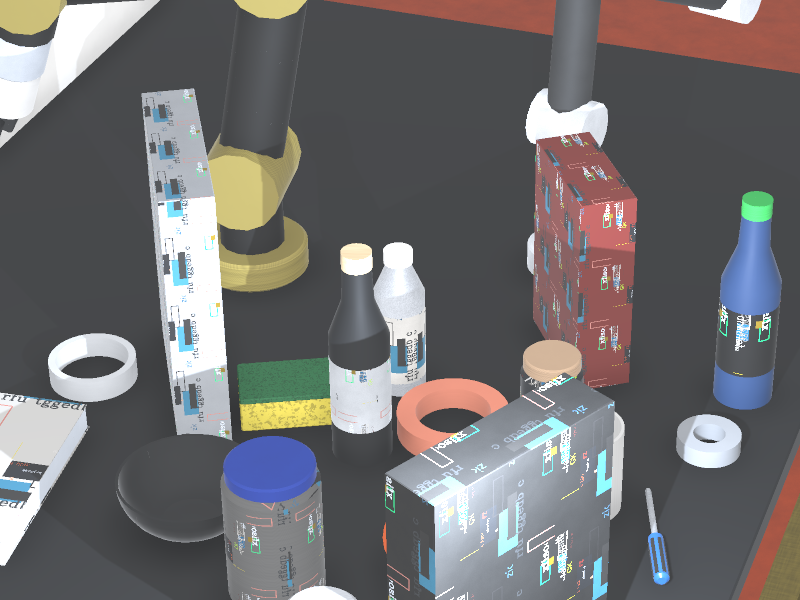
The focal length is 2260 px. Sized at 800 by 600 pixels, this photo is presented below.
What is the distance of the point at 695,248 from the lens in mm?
2564

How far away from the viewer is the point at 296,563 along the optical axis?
6.596 ft

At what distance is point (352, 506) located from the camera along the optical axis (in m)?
2.180

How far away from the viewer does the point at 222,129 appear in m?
2.445

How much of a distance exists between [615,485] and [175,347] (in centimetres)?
44.3

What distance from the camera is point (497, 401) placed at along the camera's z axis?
2280 millimetres

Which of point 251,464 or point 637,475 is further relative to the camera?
point 637,475

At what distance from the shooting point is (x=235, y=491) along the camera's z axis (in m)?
1.979

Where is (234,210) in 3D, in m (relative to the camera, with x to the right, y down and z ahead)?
(-0.180, -0.097, 2.456)

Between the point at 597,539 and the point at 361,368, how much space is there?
0.350 metres

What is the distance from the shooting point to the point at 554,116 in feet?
7.908

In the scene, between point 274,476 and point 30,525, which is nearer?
point 274,476

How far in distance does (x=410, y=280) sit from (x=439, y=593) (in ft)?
1.771

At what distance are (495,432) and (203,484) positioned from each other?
1.534 ft

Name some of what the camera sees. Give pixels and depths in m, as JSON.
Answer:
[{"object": "bottle", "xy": [748, 312], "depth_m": 2.238}]

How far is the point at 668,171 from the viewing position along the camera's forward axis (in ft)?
8.899

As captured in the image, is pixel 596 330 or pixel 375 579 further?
pixel 596 330

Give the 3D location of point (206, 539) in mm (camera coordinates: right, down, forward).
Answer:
(-181, 225, 2121)
